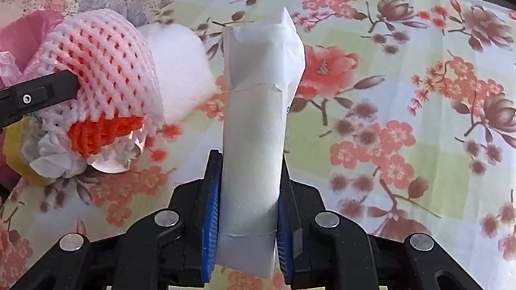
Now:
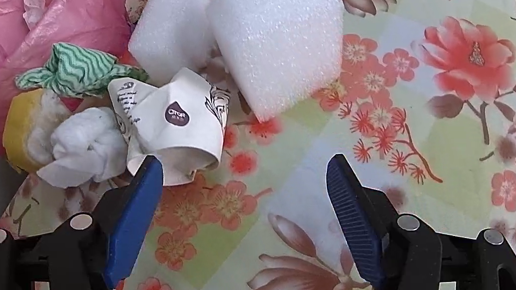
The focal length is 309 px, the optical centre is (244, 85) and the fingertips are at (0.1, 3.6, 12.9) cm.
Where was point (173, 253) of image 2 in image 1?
[118, 216]
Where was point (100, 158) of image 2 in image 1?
[69, 158]
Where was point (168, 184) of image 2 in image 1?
[112, 172]
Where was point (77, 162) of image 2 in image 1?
[56, 158]
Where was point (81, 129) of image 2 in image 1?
[56, 138]
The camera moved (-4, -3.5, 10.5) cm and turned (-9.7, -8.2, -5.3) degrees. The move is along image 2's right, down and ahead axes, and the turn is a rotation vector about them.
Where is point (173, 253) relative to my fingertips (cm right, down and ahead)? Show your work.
Match in image 1: (118, 216)
Lens distortion: large, but it has little effect on this depth
With the camera's turn undone = (118, 216) rotated by (9.7, 8.2, 5.3) degrees = (164, 145)
Disparity in y = 145 - 253 = -108 px
Pixels from centre = 145 - 85 = 60 px
Depth = (focal length * move down - pixels from centre * move ahead) / disparity = (309 * (-3.5) - 60 * 10.5) / (-108) = (-1081.5 - 630) / (-108) = -1711.5 / (-108) = 15.8 cm
Right of the camera ≈ -4.1 cm
Down from the camera ≈ 9.8 cm
Offset = (right, down, depth) - fingertips = (-4.1, 9.8, 15.8) - (0.1, 3.6, 12.9) = (-4.2, 6.2, 2.9) cm
Between the fingers? no
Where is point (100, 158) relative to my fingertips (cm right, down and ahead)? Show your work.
Match in image 1: (69, 158)
Lens distortion: large, but it has little effect on this depth
With the camera's turn undone = (69, 158) rotated by (9.7, 8.2, 5.3) degrees = (123, 88)
Disparity in y = 88 - 158 = -70 px
Pixels from centre = 88 - 85 = 3 px
Depth = (focal length * move down - pixels from centre * move ahead) / disparity = (309 * (-3.5) - 3 * 10.5) / (-70) = (-1081.5 - 31.5) / (-70) = -1113 / (-70) = 15.9 cm
Right of the camera ≈ -8.2 cm
Down from the camera ≈ 4.1 cm
Offset = (right, down, depth) - fingertips = (-8.2, 4.1, 15.9) - (0.1, 3.6, 12.9) = (-8.3, 0.5, 3.0) cm
Between the fingers? no
